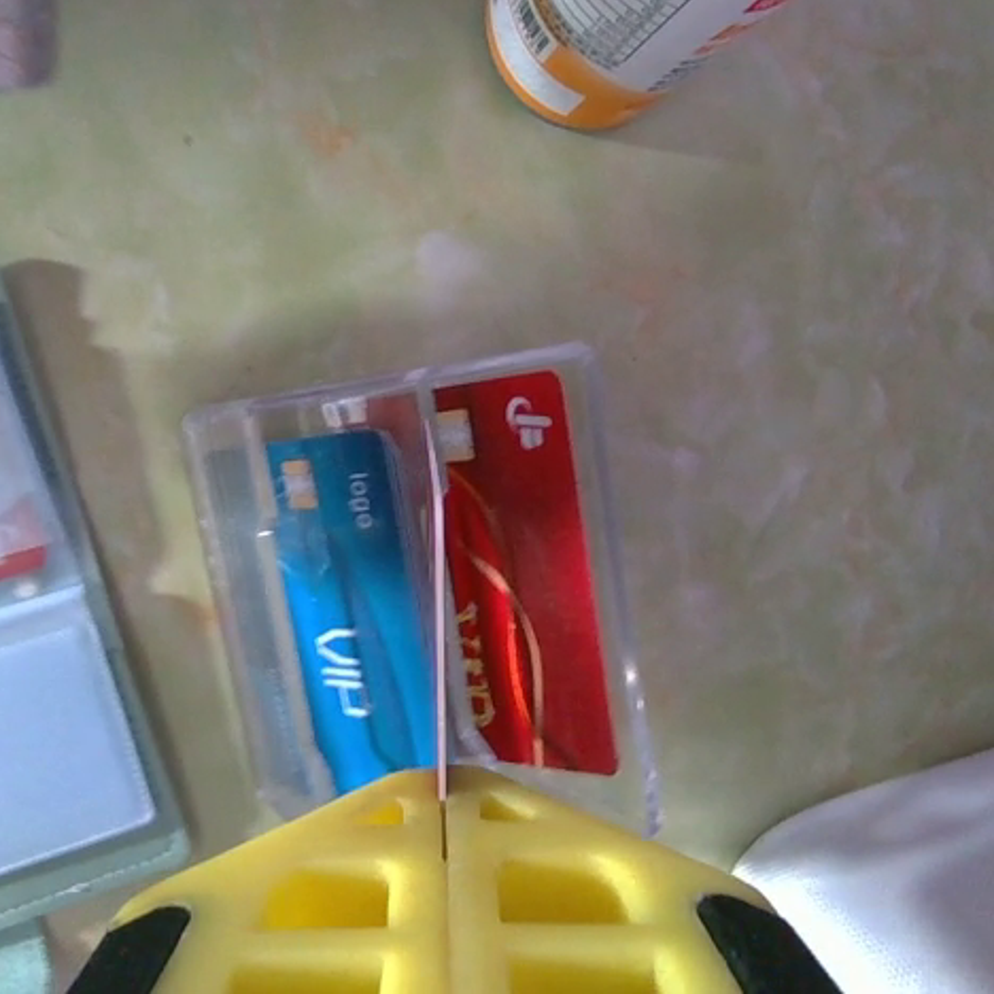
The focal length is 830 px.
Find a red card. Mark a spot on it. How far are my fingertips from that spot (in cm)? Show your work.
Where the fingertips would meet: at (442, 809), depth ~ 9.3 cm
Red card: at (521, 578), depth ~ 17.3 cm
Forward = object depth - fingertip depth = 17.3 - 9.3 = 8.0 cm
Right of the fingertips ~ 1.8 cm
Down from the fingertips ~ -1.7 cm
Total distance = sqrt(forward**2 + right**2 + down**2) = sqrt(8.0**2 + 1.8**2 + (-1.7)**2) = 8.4 cm
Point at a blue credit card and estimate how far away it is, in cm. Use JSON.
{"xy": [343, 536], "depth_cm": 17.8}
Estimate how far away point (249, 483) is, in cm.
20.4
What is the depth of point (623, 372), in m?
0.225
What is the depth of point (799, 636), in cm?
24.4
